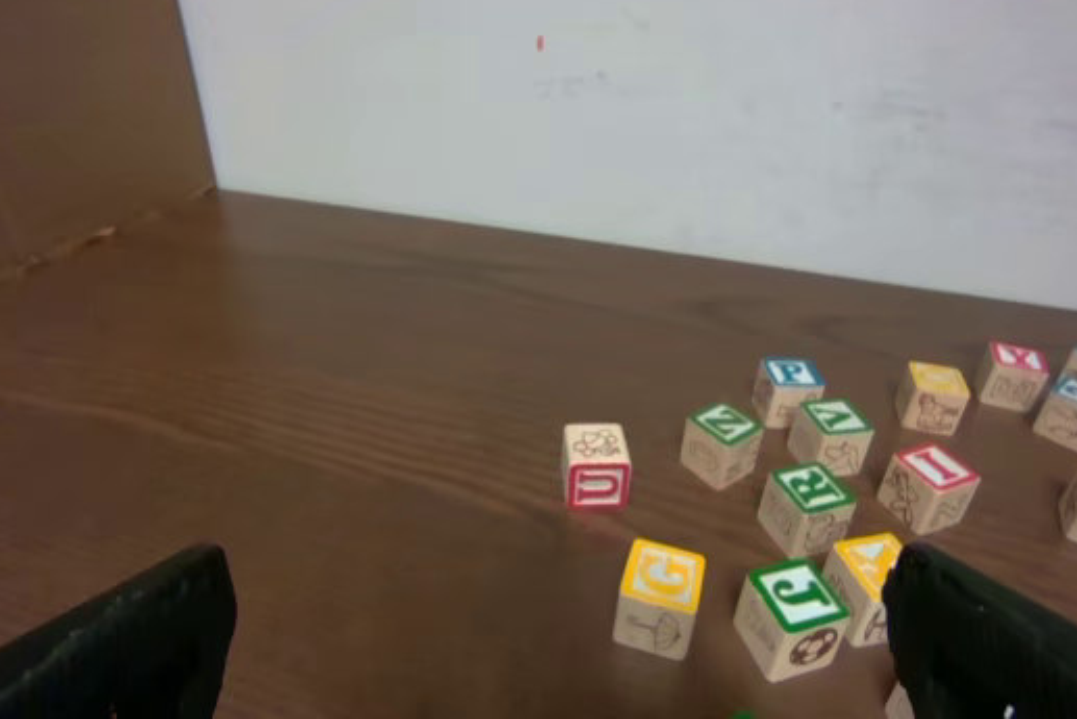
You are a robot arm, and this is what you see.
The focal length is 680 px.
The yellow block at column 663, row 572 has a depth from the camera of 0.266 m.
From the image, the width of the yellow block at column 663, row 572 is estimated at 0.029 m.
